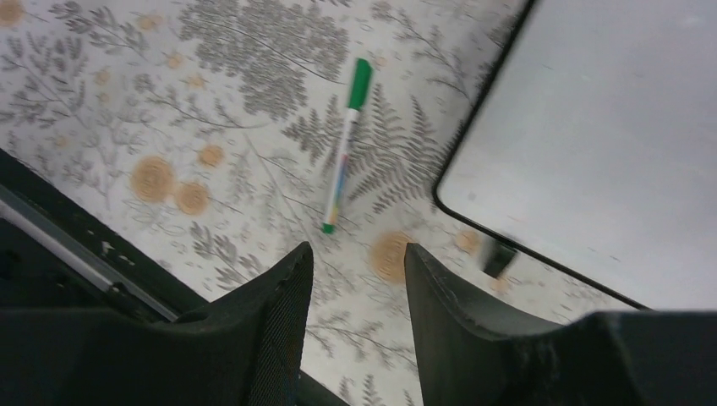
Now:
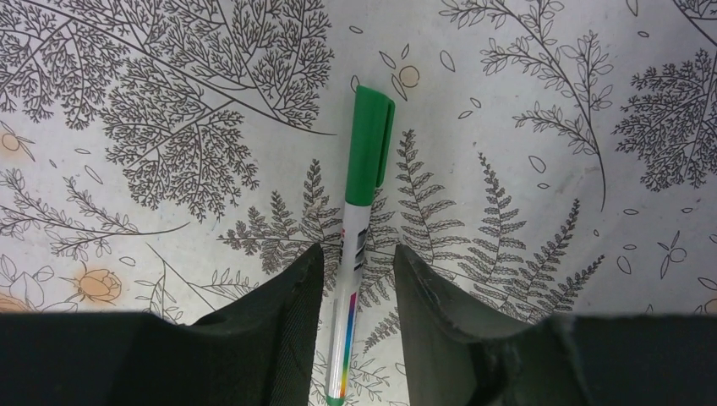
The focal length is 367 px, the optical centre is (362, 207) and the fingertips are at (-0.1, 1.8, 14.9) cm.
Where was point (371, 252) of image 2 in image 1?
[357, 142]
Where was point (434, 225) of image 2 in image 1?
[390, 129]
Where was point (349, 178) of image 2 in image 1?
[350, 102]
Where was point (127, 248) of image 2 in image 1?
[233, 135]
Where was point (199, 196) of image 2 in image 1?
[277, 110]
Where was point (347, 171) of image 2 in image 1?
[350, 99]
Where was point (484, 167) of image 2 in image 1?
[414, 102]
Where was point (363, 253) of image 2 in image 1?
[352, 141]
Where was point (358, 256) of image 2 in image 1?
[349, 142]
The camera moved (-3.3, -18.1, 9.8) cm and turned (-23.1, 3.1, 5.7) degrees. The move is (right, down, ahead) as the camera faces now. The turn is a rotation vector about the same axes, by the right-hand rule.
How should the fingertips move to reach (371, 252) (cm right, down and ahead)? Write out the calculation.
In image 1: (357, 142)
Lens distortion: small
With the camera's turn undone = (357, 142) rotated by (23.1, -3.1, -5.7) degrees = (318, -31)
Disparity in y = -31 - 252 = -283 px
Pixels from centre = -31 - 207 = -238 px
Depth = (focal length * move down - pixels from centre * move ahead) / disparity = (367 * (-18.1) - (-238) * 9.8) / (-283) = (-6642.7 - (-2332.4)) / (-283) = -4310.3 / (-283) = 15.2 cm
Right of the camera = (x - centre x) * depth / focal length = (371 - 362) * 15.2 / 367 = 0.4 cm
Down from the camera = (y - centre y) * depth / focal length = (252 - 207) * 15.2 / 367 = 1.9 cm
From the fingertips = (right, down, depth) - fingertips = (0.4, 1.9, 15.2) - (-0.1, 1.8, 14.9) = (0.5, 0.1, 0.3) cm
Is that point where the fingertips would close? yes
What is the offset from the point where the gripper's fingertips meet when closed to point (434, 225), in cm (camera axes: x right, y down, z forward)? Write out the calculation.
In image 1: (390, 129)
Lens distortion: small
With the camera's turn undone = (390, 129) rotated by (23.1, -3.1, -5.7) degrees = (356, -52)
Disparity in y = -52 - 225 = -277 px
Pixels from centre = -52 - 207 = -259 px
Depth = (focal length * move down - pixels from centre * move ahead) / disparity = (367 * (-18.1) - (-259) * 9.8) / (-277) = (-6642.7 - (-2538.2)) / (-277) = -4104.5 / (-277) = 14.8 cm
Right of the camera = (x - centre x) * depth / focal length = (434 - 362) * 14.8 / 367 = 2.9 cm
Down from the camera = (y - centre y) * depth / focal length = (225 - 207) * 14.8 / 367 = 0.7 cm
From the fingertips = (right, down, depth) - fingertips = (2.9, 0.7, 14.8) - (-0.1, 1.8, 14.9) = (3.0, -1.1, -0.1) cm
Is that point where the fingertips would close? maybe
